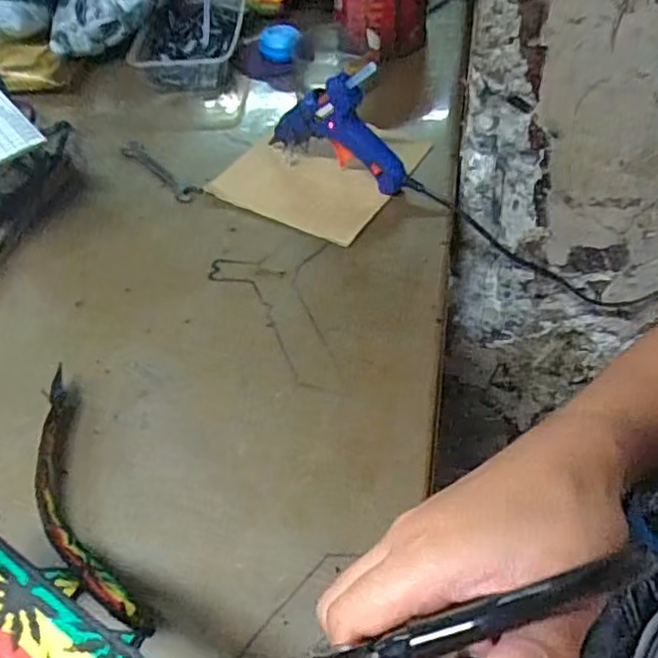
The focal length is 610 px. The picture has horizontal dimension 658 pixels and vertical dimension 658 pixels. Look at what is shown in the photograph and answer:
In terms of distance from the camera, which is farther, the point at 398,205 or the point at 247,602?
the point at 398,205

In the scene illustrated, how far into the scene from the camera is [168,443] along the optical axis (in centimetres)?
40.7

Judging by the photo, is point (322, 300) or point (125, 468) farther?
point (322, 300)

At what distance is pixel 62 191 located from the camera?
58.5 cm

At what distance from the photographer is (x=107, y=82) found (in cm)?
72.2

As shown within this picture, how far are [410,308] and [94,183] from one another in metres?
0.355

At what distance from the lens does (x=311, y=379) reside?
430mm

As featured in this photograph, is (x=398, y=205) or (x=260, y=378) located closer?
(x=260, y=378)

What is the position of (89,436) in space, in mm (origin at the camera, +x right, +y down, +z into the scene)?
(-162, 73, 413)

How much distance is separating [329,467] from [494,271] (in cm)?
29.4

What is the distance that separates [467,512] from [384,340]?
9.01 inches

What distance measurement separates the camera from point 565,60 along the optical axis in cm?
39.3

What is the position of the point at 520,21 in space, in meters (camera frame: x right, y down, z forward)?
(0.122, -0.196, 0.388)

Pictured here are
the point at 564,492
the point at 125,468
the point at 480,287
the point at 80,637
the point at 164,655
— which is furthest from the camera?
the point at 480,287

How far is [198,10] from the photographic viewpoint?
30.66 inches

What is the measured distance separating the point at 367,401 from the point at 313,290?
112 millimetres

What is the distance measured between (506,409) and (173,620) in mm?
490

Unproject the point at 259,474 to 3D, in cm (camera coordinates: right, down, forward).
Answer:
(-4.4, 9.2, 38.6)

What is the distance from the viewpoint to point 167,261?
1.695ft

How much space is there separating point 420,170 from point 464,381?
24.6 cm

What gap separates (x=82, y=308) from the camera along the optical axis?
49.8cm

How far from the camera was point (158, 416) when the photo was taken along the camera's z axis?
42.2 centimetres

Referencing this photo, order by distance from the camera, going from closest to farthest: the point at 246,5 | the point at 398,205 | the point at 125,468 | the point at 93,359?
the point at 125,468
the point at 93,359
the point at 398,205
the point at 246,5
